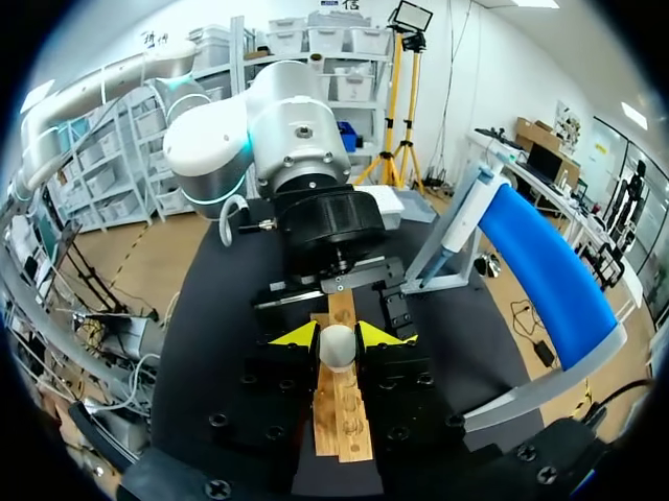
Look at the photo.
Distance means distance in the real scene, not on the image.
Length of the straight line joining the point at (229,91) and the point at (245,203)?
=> 1.927 m
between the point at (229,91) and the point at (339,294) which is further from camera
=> the point at (229,91)
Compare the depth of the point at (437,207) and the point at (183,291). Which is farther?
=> the point at (437,207)
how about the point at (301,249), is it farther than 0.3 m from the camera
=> no
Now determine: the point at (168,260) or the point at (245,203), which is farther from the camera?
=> the point at (168,260)
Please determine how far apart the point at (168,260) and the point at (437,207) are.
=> 2.639 m
